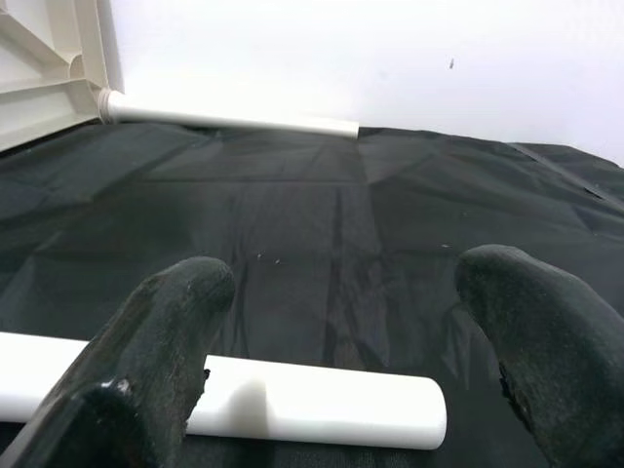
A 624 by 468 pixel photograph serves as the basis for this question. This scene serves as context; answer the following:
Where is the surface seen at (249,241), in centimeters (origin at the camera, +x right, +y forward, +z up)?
(-5.5, 33.6, -1.0)

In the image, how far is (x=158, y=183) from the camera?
1.375 ft

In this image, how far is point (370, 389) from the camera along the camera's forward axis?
0.170 meters

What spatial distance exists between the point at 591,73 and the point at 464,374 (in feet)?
1.886

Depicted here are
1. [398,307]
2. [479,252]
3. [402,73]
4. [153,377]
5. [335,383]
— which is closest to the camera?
[153,377]

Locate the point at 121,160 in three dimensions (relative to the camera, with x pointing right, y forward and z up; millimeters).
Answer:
(-229, 468, 82)

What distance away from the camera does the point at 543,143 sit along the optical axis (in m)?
0.628

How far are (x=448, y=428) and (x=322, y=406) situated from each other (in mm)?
72

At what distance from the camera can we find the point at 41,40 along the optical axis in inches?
18.53

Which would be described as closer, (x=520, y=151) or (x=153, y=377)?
(x=153, y=377)

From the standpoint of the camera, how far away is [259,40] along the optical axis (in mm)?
581

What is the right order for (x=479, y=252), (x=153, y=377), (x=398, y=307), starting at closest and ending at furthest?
(x=153, y=377) < (x=479, y=252) < (x=398, y=307)

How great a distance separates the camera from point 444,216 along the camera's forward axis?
399mm

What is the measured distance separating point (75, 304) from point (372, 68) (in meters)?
0.514

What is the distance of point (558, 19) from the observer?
1.823 feet

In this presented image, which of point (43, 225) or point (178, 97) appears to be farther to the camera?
point (178, 97)

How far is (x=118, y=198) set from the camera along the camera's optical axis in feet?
1.253

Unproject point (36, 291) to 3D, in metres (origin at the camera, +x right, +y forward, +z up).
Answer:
(-0.180, 0.255, -0.040)

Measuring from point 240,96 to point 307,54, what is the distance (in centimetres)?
12.0

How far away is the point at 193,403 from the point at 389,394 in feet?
0.374

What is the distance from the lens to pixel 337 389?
169 millimetres

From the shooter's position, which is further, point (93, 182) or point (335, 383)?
point (93, 182)

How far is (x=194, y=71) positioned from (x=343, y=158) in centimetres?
27.5
